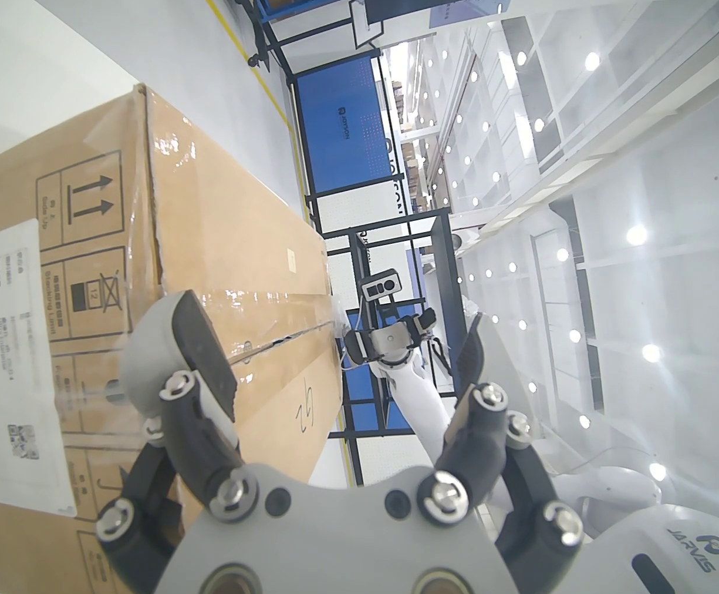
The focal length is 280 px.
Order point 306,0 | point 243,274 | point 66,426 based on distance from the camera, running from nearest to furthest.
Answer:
point 66,426
point 243,274
point 306,0

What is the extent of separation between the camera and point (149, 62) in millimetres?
1125

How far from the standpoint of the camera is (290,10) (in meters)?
2.405

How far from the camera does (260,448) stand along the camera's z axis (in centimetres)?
15.8

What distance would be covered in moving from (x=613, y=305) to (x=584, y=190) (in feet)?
5.905

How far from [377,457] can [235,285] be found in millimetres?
3641

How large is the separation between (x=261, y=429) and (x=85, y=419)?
0.288 ft

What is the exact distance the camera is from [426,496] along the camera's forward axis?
56 mm

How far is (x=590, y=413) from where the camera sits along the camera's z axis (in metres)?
4.162

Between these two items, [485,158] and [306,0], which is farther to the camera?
[485,158]

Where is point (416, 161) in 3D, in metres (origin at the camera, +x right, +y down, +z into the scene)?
(1.040, -2.483, 5.245)

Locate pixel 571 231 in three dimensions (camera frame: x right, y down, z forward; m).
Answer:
(3.351, -1.031, 4.569)

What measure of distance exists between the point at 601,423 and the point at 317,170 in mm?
5146

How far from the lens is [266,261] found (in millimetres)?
199

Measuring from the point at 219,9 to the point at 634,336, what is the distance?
6.128 meters

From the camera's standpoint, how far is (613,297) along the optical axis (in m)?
4.326

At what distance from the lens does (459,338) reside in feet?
3.410

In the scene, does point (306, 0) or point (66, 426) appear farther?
point (306, 0)

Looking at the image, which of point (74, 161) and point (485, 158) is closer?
point (74, 161)

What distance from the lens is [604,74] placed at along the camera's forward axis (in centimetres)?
320.6

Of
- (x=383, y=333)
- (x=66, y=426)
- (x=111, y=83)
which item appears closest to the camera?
(x=66, y=426)

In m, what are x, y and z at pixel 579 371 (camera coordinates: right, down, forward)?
(3.483, 1.176, 4.504)

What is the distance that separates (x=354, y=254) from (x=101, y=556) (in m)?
1.061
